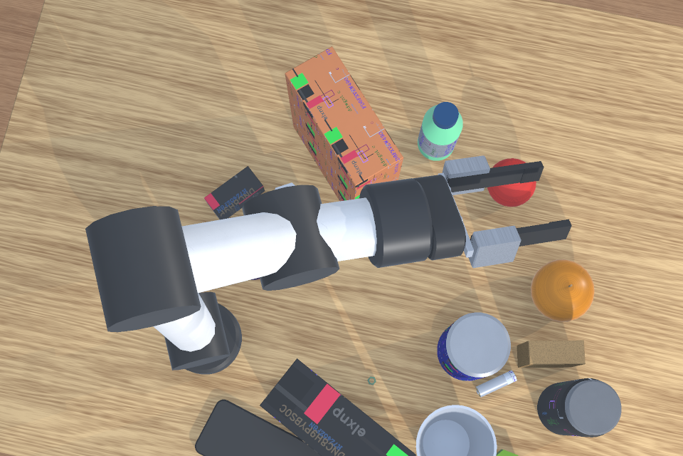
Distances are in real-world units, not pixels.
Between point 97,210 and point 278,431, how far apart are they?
1.207 ft

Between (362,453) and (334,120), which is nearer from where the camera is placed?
(362,453)

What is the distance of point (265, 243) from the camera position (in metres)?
0.728

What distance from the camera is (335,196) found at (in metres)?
1.191

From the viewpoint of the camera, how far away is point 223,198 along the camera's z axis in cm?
115.9

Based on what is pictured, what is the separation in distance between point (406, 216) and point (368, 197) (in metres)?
0.040

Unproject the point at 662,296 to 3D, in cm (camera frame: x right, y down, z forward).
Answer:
(40.9, 8.7, 116.4)

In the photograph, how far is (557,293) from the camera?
1096 mm

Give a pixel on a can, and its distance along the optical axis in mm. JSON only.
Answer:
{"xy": [474, 347], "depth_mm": 1042}

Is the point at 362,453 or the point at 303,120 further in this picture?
the point at 303,120

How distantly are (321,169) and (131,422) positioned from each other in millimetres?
396

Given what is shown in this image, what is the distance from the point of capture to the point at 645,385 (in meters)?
1.142

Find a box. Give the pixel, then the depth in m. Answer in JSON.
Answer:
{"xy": [327, 417], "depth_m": 0.932}

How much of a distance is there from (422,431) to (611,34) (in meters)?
0.592

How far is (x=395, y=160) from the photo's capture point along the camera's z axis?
99.9cm

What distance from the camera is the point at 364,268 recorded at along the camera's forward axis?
117.2cm

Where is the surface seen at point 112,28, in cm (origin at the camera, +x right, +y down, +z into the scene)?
(-30.9, -26.9, 123.8)

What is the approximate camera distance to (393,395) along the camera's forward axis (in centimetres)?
113.9

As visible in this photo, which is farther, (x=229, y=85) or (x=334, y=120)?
(x=229, y=85)
